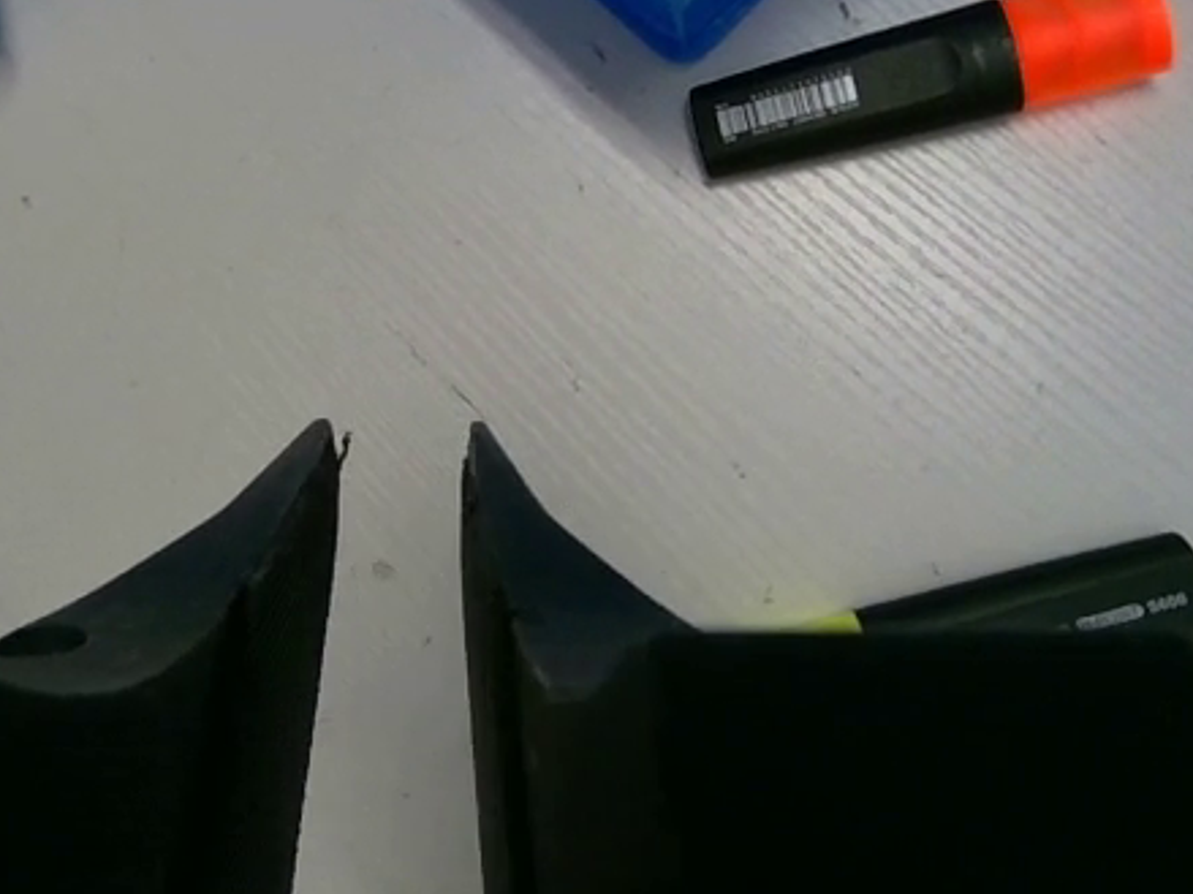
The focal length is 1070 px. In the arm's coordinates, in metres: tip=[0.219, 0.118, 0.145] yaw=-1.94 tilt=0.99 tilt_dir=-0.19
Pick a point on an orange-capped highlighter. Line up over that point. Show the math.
Orange-capped highlighter: pixel (1080, 39)
Spot straight below the gripper: (555, 430)
Gap right in the picture ≈ 0.122 m
Gap up in the picture ≈ 0.089 m
Picture right, in the arm's axes = (cos(yaw), sin(yaw)) = (cos(-1.94), sin(-1.94)) = (-0.361, -0.933)
Picture up, in the arm's axes = (-sin(yaw), cos(yaw)) = (0.933, -0.361)
Move = gap right × picture right + gap up × picture up = 0.122 × (-0.361, -0.933) + 0.089 × (0.933, -0.361) = (0.039, -0.146) m
Target = tip + move = (0.219, 0.118) + (0.039, -0.146) = (0.258, -0.028) m
Distance to move = √(0.039² + (-0.146)²) = 0.151 m
Lined up before moving (within 0.02 m)? 0.151 ≥ 0.02, so no
